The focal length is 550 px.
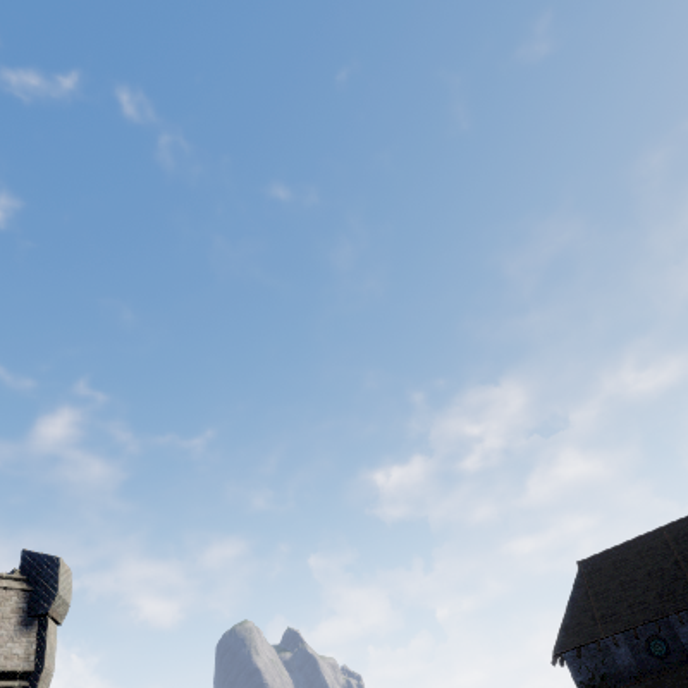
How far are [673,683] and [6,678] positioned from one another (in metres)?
32.5

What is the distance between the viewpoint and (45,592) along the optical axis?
16273 mm

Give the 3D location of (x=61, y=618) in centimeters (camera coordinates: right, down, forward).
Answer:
(-918, 903, 1672)

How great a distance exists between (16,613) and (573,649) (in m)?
32.3

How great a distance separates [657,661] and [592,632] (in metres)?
3.76

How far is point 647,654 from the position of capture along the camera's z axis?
102 feet

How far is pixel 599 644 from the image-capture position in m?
32.6

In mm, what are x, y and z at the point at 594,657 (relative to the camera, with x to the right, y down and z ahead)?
(15814, 20088, 32663)

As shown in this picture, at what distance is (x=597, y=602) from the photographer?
114 ft

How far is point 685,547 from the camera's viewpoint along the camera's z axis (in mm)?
34090

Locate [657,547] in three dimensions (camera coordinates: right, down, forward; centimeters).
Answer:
(2085, 1387, 3534)

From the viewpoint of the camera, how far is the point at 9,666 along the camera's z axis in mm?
14544

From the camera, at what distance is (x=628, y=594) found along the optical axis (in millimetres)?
33867

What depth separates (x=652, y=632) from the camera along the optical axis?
104 feet

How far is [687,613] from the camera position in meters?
31.1
